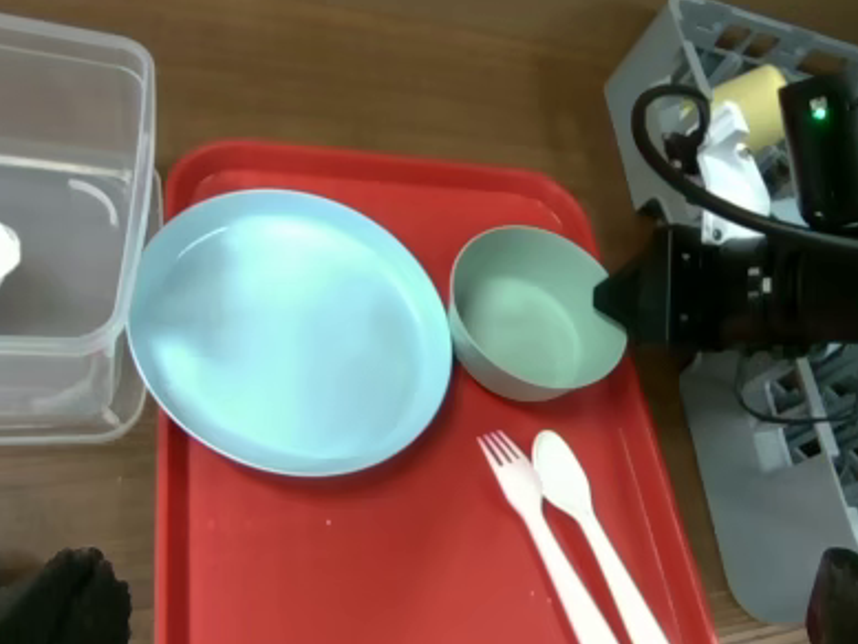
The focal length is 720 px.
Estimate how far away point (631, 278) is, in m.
0.44
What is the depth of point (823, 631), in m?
0.09
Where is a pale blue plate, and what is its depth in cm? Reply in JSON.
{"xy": [287, 320], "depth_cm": 43.2}
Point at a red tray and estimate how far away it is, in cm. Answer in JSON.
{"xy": [358, 607], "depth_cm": 36.6}
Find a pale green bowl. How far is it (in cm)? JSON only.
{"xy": [539, 345], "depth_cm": 48.2}
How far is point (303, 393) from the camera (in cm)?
41.2
